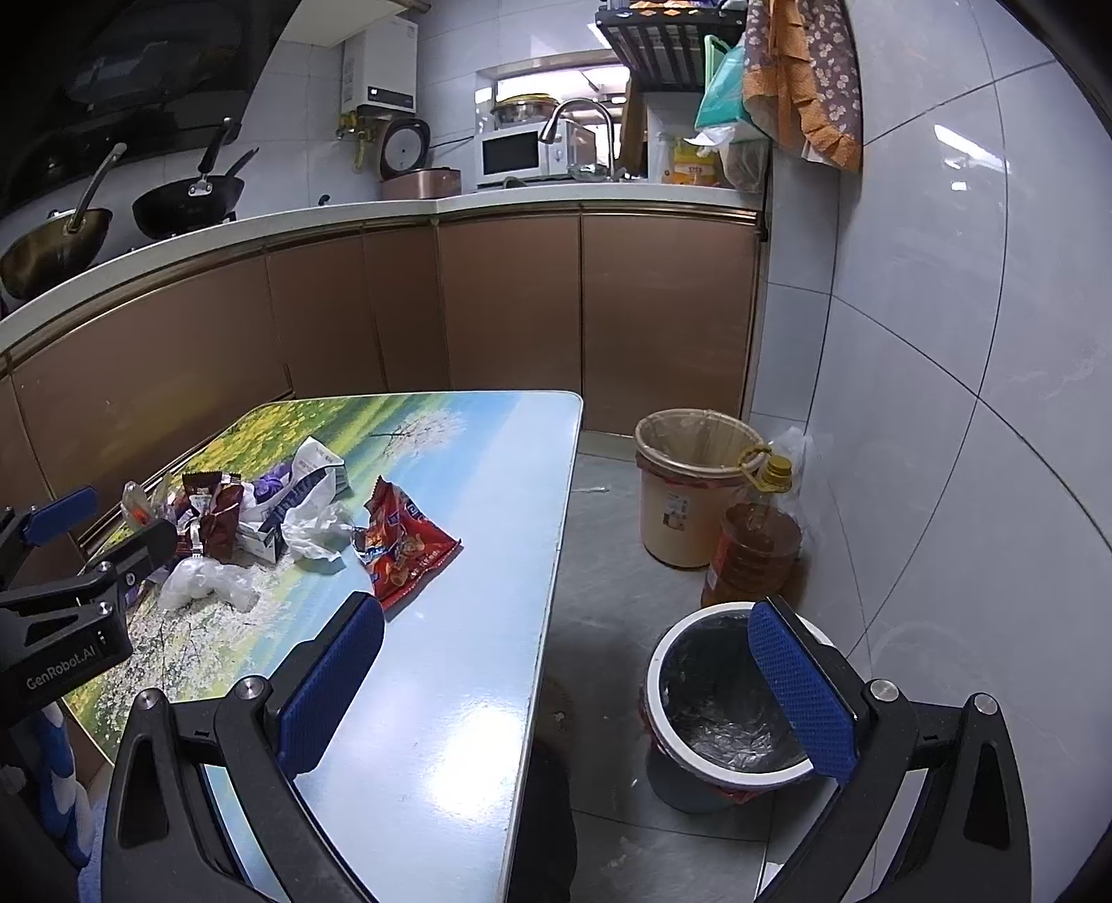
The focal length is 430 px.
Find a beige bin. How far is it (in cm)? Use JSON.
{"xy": [689, 449], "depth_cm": 97.0}
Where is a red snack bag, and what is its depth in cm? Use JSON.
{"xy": [399, 547], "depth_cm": 28.1}
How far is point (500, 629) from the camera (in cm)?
25.7
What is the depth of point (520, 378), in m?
1.27
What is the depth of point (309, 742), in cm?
5.9
